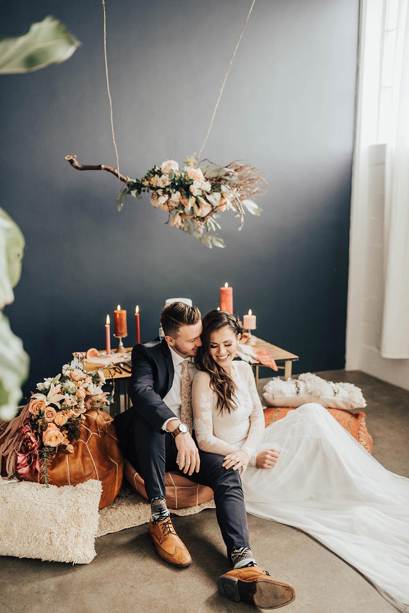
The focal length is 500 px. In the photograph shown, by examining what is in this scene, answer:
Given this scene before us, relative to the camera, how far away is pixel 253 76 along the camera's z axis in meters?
3.52

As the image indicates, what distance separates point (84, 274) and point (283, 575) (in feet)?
7.23

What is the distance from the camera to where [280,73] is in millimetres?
3592

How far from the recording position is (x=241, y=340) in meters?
3.20

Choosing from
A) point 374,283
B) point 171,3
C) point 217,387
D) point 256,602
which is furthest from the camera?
point 374,283

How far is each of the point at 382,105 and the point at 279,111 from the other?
815 millimetres

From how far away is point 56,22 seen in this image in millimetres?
258

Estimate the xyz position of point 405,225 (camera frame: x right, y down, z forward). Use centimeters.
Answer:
(137, -55, 344)

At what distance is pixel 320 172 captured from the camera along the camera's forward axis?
3816mm

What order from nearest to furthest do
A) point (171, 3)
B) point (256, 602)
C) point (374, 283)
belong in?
point (256, 602)
point (171, 3)
point (374, 283)

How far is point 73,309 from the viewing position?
130 inches

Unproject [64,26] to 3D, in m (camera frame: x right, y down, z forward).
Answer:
(-0.07, -0.14, 0.26)

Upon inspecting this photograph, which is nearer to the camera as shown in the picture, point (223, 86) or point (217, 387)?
point (217, 387)

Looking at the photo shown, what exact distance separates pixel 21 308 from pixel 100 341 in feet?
1.80

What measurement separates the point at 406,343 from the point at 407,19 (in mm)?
2161

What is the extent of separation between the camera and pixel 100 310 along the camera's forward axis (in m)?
3.38

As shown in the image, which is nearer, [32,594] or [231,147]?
[32,594]

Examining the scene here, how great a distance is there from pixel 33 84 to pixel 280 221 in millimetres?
1886

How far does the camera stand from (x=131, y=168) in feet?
10.9

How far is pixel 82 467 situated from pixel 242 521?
71 cm

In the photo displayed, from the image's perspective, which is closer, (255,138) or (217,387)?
(217,387)

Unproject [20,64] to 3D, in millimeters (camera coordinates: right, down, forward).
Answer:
(-95, -125, 260)

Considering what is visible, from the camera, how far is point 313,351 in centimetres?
402
